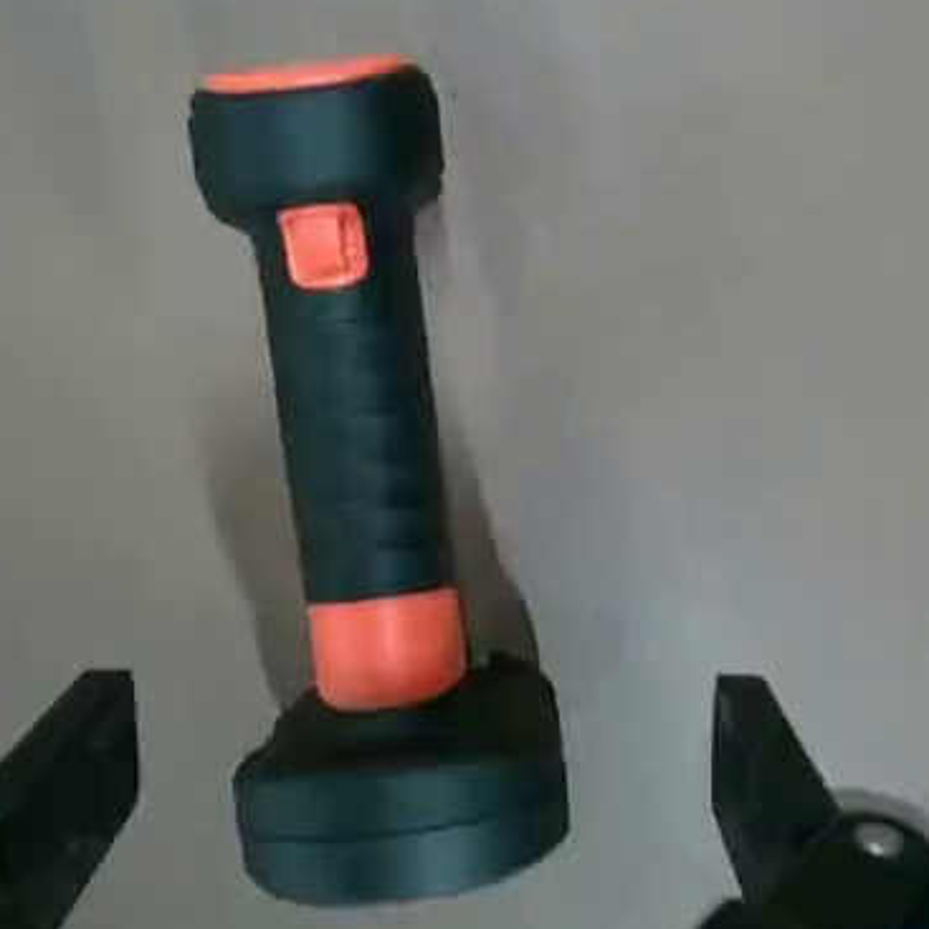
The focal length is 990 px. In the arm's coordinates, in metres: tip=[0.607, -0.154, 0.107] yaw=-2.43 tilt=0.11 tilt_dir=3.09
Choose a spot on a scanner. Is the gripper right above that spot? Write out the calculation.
Scanner: at (365, 507)
Spot straight below the gripper: (429, 582)
Error right in the image ≈ -0.013 m
Error up in the image ≈ 0.016 m
Image right, in the arm's axes = (cos(yaw), sin(yaw)) = (cos(-2.43), sin(-2.43)) = (-0.757, -0.653)
Image up, in the arm's axes = (-sin(yaw), cos(yaw)) = (0.653, -0.757)
Move = error right * image right + error up * image up = -0.013 * (-0.757, -0.653) + 0.016 * (0.653, -0.757) = (0.020, -0.004) m
Goal = tip + move = (0.607, -0.154) + (0.020, -0.004) = (0.627, -0.158) m
Length of the move = sqrt(0.020^2 + (-0.004)^2) = 0.02040 m
Lined up (within 0.02 m)? 0.02040 >= 0.02, so no
